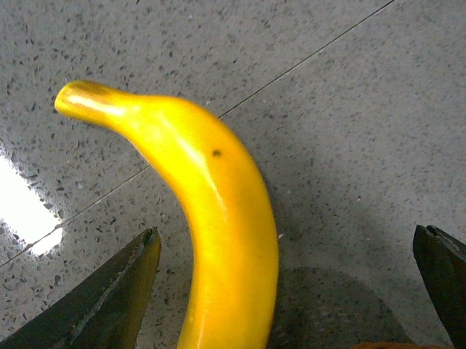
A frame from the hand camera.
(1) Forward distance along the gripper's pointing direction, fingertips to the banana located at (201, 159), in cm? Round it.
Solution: 2 centimetres.
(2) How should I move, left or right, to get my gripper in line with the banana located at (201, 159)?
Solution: Left.
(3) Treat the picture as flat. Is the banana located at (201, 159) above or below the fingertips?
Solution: Above.
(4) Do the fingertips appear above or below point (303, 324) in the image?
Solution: Above.
